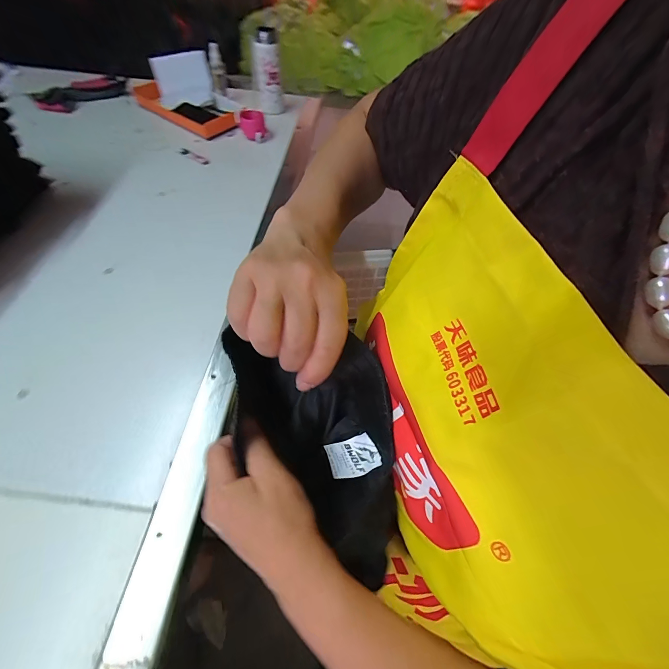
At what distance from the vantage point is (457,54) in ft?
0.712

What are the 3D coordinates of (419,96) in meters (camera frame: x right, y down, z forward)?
(0.066, -0.185, 0.249)

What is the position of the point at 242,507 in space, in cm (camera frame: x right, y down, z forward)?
(-6.2, 11.6, 21.5)

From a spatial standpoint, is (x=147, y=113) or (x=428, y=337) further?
(x=147, y=113)

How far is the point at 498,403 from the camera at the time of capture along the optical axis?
15.4cm

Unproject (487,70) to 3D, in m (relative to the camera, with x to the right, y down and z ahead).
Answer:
(0.094, -0.163, 0.197)

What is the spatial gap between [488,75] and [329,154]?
13.9 centimetres

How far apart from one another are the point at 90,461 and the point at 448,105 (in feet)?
1.840

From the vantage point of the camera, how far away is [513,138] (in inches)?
7.04

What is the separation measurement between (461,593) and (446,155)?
28.9cm

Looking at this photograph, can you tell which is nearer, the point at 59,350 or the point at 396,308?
the point at 396,308

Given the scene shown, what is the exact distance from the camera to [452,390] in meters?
0.177

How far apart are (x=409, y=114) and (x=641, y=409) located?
257 mm

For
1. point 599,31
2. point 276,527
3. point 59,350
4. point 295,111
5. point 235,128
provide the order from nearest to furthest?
point 599,31 → point 276,527 → point 59,350 → point 235,128 → point 295,111

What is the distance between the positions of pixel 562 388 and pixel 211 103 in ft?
3.788

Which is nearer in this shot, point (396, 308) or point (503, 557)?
point (503, 557)

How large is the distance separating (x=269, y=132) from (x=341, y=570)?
98.2cm

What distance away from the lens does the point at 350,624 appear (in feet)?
0.633

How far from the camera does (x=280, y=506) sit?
0.713 ft

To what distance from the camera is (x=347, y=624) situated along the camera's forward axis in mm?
193

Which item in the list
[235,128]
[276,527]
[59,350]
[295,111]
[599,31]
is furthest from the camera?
[295,111]

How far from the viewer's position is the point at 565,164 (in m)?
0.151

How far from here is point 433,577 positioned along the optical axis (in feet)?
0.686
